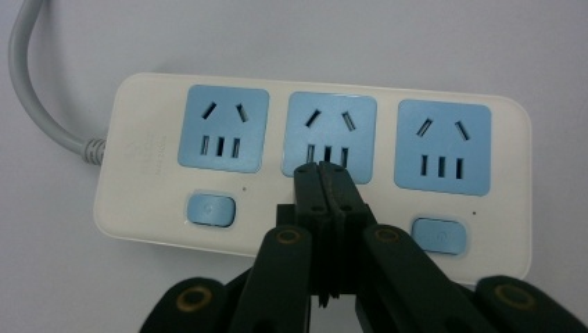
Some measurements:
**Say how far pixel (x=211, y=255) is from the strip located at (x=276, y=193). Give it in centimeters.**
5.4 centimeters

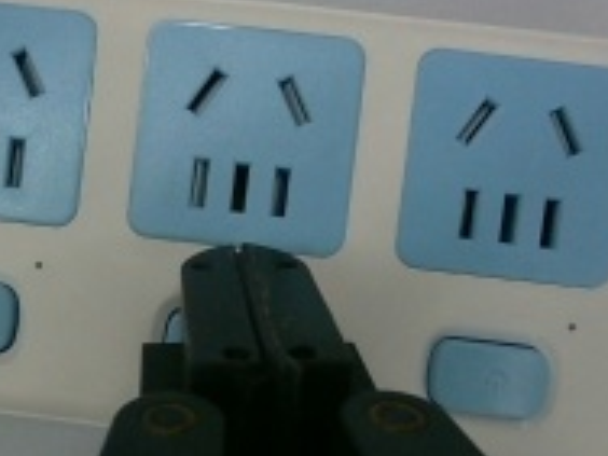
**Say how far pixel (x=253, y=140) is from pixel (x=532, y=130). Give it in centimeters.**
4.3 centimeters

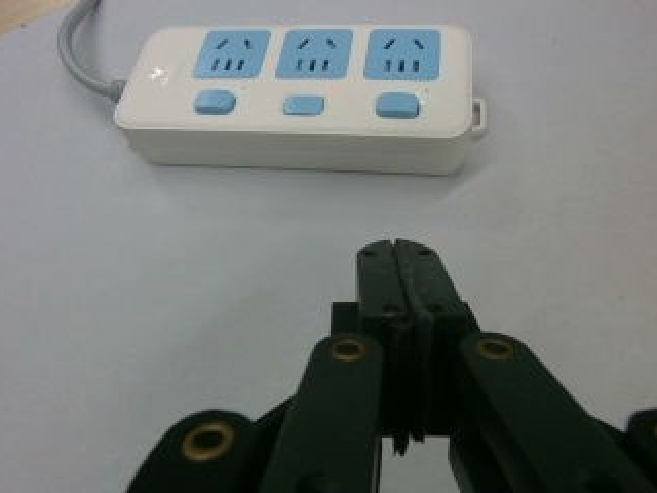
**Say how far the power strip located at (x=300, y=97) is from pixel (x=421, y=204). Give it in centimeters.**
7.3 centimeters

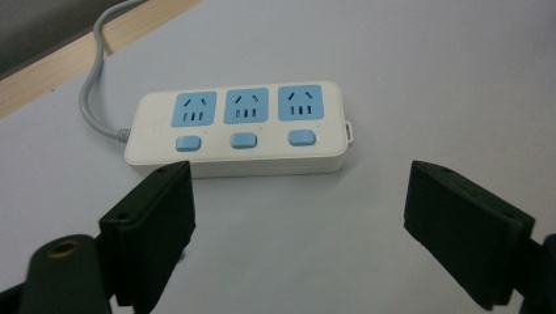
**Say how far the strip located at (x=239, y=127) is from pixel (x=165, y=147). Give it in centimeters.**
5.7 centimeters

